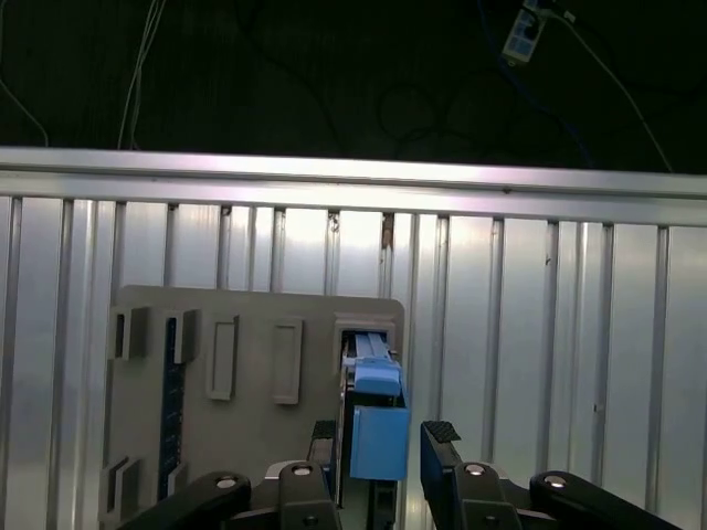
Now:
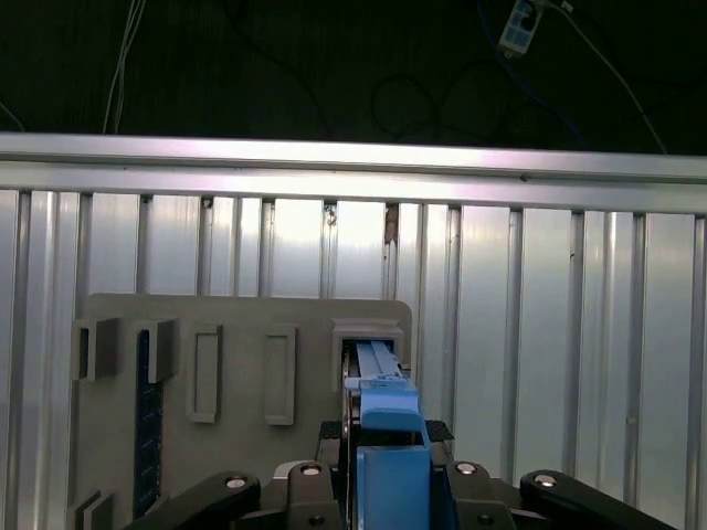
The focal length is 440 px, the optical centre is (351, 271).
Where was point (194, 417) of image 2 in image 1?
[213, 395]
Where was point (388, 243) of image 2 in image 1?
[384, 248]
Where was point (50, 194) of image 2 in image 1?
[90, 202]
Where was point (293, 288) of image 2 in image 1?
[300, 286]
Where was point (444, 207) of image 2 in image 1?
[434, 216]
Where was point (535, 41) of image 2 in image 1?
[538, 50]
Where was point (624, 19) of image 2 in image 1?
[626, 29]
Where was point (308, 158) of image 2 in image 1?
[315, 172]
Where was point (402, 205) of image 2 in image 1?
[397, 215]
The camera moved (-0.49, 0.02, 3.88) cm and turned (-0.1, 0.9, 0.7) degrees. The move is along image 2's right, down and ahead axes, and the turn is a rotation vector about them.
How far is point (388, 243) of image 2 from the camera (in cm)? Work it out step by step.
In image 1: (384, 248)
Lens distortion: small
Without the rotation = (384, 248) rotated by (0.1, -0.9, -0.7) degrees = (377, 247)
Shift in x = 377 - 388 = -11 px
Pixels from centre = 377 - 351 = 26 px
Depth = (focal length × move right - pixels from centre × move ahead) / shift = (440 × (-0.49) - 26 × 3.88) / (-11) = (-215.6 - 100.88) / (-11) = -316.48 / (-11) = 28.8 cm
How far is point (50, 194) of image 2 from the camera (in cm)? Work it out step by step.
In image 1: (90, 202)
Lens distortion: small
Without the rotation = (90, 202) rotated by (0.1, -0.9, -0.7) degrees = (80, 204)
Shift in x = 80 - 50 = 30 px
Pixels from centre = 80 - 351 = -271 px
Depth = (focal length × move right - pixels from centre × move ahead) / shift = (440 × (-0.49) - (-271) × 3.88) / 30 = (-215.6 - (-1051.48)) / 30 = 835.88 / 30 = 27.9 cm
